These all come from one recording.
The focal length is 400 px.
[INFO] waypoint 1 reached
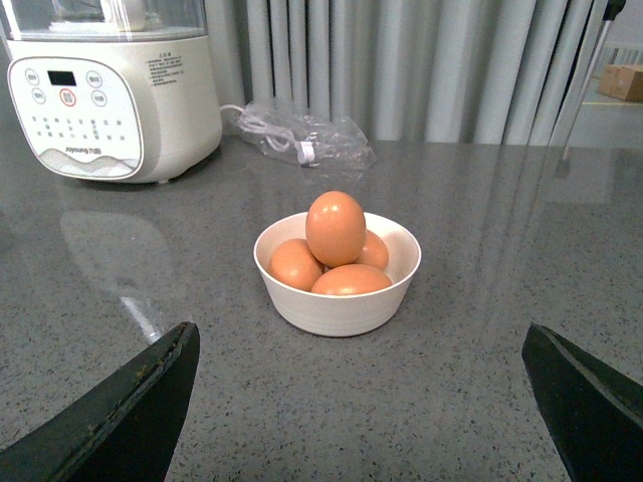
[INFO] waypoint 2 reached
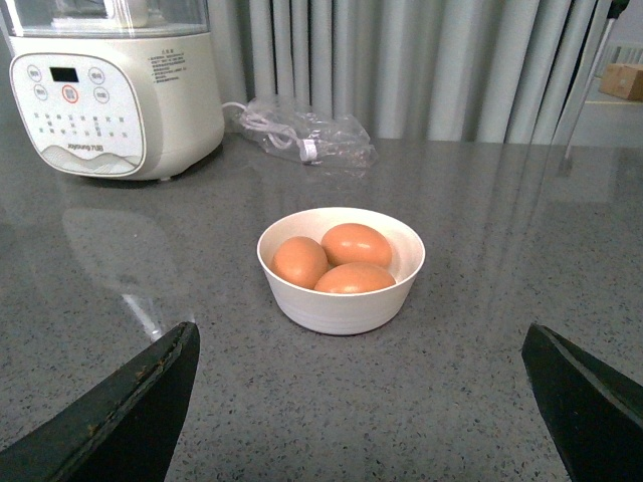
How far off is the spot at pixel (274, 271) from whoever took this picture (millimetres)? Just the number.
283
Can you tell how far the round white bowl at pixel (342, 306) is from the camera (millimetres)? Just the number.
244
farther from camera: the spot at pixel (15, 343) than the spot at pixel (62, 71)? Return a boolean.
false
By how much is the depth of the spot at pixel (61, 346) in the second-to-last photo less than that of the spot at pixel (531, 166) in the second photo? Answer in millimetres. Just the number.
299
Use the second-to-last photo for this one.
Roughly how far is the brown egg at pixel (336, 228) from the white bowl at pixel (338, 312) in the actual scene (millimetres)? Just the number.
55
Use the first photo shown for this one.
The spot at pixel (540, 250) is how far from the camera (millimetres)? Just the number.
373
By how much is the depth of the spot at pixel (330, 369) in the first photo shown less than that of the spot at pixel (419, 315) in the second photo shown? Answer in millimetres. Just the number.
41
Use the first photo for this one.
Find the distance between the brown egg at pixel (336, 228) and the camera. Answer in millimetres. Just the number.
263
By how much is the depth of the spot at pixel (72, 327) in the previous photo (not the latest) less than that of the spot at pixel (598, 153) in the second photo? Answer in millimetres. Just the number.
334
